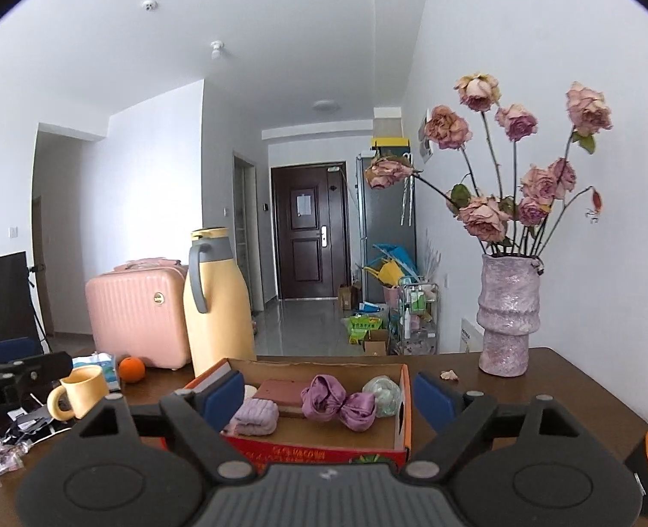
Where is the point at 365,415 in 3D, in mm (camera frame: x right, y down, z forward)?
(58, 212, 410)

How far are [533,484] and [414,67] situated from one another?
9.709ft

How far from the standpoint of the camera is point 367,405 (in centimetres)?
41.3

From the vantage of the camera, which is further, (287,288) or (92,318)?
(287,288)

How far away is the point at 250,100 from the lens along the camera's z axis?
3.40m

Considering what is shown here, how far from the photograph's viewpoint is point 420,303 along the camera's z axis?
2.05 m

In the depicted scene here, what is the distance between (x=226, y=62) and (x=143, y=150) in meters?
1.25

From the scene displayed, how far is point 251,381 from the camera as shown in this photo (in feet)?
1.79

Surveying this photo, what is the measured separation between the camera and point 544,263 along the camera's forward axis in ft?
2.34

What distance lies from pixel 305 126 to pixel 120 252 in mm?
3095

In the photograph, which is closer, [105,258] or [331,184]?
[105,258]

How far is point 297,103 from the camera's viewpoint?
11.983 ft

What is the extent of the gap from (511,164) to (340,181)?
13.360ft

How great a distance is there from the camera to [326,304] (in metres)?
4.72

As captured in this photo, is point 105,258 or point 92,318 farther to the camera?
point 105,258

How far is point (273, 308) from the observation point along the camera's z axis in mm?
4678

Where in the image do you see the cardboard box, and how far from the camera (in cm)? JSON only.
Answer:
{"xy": [404, 413], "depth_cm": 35.7}

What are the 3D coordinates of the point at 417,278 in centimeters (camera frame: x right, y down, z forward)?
(71.8, 11.0, 238.5)
